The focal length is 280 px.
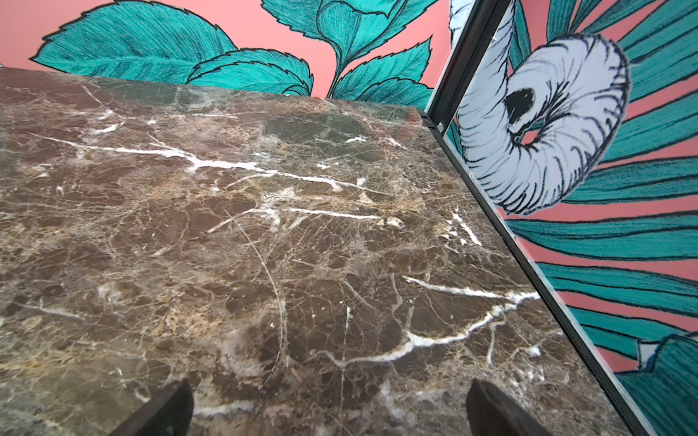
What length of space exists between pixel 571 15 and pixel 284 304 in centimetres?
37.7

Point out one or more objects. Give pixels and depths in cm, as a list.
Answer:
- printed side panels (621, 261): 25.6 cm

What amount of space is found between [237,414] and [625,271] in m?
0.319

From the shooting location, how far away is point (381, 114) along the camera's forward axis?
39.3 cm

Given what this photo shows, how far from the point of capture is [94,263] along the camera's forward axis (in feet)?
0.554

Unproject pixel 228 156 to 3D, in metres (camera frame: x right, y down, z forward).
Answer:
(-0.119, -0.055, 0.267)

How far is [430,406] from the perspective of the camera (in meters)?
0.161

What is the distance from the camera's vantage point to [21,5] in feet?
0.947

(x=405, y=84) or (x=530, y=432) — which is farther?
(x=405, y=84)

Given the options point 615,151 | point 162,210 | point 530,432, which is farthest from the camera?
point 615,151

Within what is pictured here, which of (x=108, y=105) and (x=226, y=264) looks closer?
(x=226, y=264)

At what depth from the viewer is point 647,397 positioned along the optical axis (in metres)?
0.233

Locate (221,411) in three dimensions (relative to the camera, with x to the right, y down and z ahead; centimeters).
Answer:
(-6.7, 9.5, 13.4)

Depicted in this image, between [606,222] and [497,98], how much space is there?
0.196m

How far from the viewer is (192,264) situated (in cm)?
18.5

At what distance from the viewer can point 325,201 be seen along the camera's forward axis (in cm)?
25.6

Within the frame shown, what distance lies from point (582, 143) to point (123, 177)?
1.376 ft

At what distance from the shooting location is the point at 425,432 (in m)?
0.152
